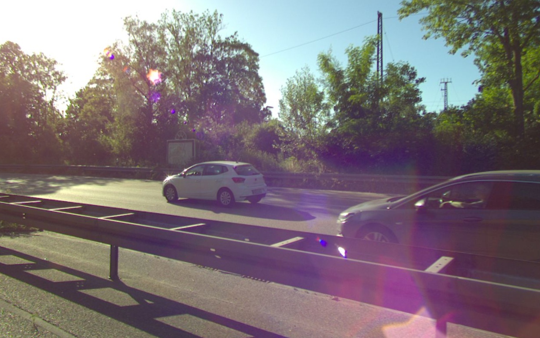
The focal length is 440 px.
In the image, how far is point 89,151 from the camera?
36.6 meters

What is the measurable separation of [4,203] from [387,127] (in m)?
17.6

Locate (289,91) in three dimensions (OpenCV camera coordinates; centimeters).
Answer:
(99, -395, 2311)

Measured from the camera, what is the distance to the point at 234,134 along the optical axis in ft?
99.4

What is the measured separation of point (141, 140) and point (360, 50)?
18.1 m

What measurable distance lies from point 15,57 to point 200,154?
35.0 m

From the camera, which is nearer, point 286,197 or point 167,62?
point 286,197

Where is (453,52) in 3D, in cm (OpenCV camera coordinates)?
(702, -440, 1772)

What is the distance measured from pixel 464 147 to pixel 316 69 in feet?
25.5

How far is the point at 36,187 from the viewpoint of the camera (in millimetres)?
22076

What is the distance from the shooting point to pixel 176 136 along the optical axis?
1053 inches

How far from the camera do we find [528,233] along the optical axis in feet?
19.9

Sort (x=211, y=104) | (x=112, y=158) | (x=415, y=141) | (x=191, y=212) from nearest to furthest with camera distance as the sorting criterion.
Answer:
(x=191, y=212)
(x=415, y=141)
(x=112, y=158)
(x=211, y=104)

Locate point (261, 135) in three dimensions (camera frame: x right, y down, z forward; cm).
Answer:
(-55, -204, 2720)

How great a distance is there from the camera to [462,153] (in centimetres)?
1996

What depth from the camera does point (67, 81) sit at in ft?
176

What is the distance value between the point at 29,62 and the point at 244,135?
117ft

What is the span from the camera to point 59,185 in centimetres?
2327

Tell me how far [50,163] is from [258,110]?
829 inches

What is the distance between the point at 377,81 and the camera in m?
19.2

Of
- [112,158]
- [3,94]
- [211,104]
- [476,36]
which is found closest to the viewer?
[476,36]

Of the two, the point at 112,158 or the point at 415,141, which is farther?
the point at 112,158

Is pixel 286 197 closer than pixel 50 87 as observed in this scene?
Yes
